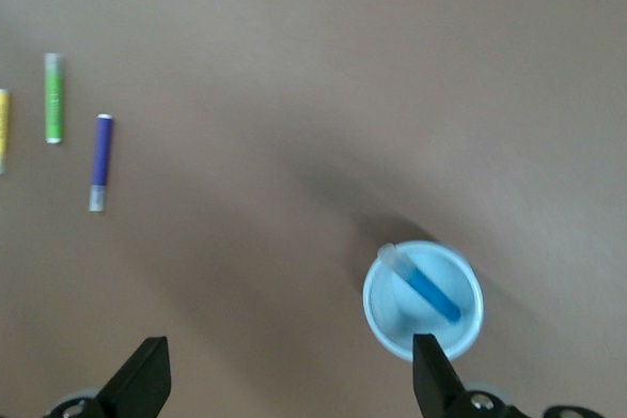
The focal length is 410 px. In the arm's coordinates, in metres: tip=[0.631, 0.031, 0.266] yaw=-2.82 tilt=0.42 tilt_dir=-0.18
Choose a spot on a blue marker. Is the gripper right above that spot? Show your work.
Blue marker: at (397, 261)
Where the gripper would land: (405, 269)
Offset right in the picture ≈ 0.011 m
Offset up in the picture ≈ 0.016 m
Picture right, in the arm's axes = (cos(yaw), sin(yaw)) = (cos(-2.82), sin(-2.82)) = (-0.949, -0.316)
Picture up, in the arm's axes = (-sin(yaw), cos(yaw)) = (0.316, -0.949)
Move = offset right × picture right + offset up × picture up = 0.011 × (-0.949, -0.316) + 0.016 × (0.316, -0.949) = (-0.005, -0.019) m
Target = tip + move = (0.631, 0.031) + (-0.005, -0.019) = (0.626, 0.012) m
Length of the move = √((-0.005)² + (-0.019)²) = 0.01965 m
Lined up (within 0.02 m)? 0.01965 < 0.02, so yes
